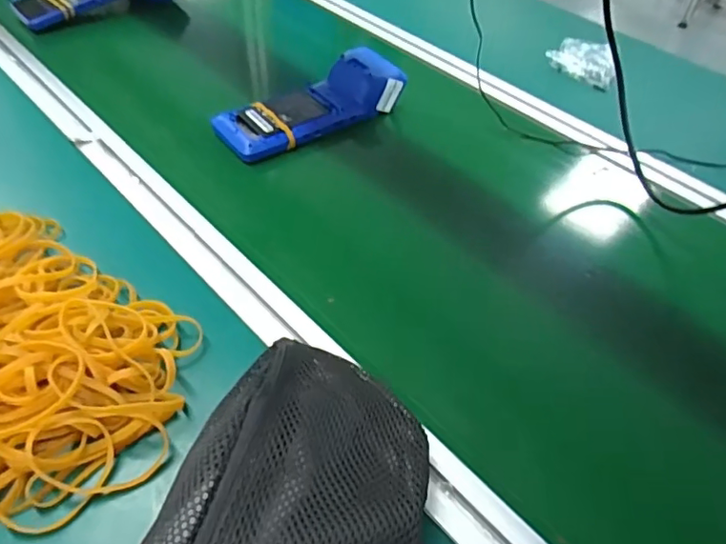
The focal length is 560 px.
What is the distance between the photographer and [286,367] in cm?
35.1

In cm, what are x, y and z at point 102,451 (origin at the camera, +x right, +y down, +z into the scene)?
(-16.7, 11.4, 37.6)

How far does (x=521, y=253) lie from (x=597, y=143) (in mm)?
212

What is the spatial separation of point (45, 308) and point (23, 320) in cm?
1.6

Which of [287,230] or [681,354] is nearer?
[681,354]

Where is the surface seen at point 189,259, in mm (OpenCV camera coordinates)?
(-154, -12, 508)

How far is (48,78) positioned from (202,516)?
61.4 cm

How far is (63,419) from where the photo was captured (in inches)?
14.37

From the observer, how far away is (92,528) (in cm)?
35.9

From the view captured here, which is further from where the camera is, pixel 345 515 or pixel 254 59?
pixel 254 59

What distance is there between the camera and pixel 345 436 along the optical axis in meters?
0.330

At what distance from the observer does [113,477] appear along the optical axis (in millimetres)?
369

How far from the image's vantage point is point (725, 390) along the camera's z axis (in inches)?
21.51

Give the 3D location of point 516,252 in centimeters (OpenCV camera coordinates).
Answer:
(22.3, -2.8, 80.7)

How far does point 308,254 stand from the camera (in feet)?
3.866

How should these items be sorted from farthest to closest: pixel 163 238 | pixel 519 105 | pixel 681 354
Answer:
pixel 519 105 → pixel 681 354 → pixel 163 238

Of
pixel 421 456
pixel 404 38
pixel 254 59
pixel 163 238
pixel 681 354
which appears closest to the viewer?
pixel 421 456

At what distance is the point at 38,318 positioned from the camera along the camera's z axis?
41.0cm

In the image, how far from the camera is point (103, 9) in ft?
2.599

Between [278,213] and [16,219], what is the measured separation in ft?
2.272

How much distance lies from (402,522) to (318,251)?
0.876 m

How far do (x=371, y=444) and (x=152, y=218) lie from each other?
0.332 meters

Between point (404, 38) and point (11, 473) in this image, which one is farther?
point (404, 38)
